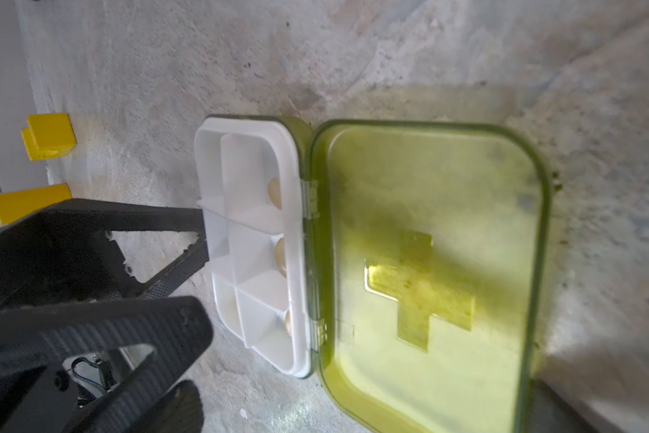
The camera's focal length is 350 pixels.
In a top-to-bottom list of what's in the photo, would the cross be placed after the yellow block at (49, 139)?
Yes.
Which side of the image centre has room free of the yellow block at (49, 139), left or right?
Right.
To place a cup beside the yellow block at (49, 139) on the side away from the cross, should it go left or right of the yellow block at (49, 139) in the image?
Left.
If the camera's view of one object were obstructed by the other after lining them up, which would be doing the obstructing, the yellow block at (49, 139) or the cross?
The cross.
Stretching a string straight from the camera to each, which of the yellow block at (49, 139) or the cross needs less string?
The cross.
